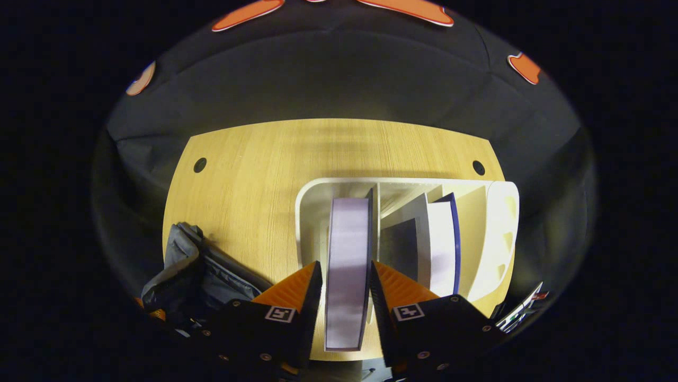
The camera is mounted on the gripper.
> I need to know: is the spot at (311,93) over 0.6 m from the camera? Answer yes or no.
No
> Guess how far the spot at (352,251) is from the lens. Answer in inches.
Approximately 5.3 in
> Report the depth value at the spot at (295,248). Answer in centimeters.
Approximately 32.9 cm
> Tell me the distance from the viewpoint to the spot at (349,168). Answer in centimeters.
Approximately 38.1 cm
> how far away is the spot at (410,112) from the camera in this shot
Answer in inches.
Approximately 14.9 in
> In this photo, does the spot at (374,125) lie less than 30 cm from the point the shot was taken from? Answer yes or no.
No
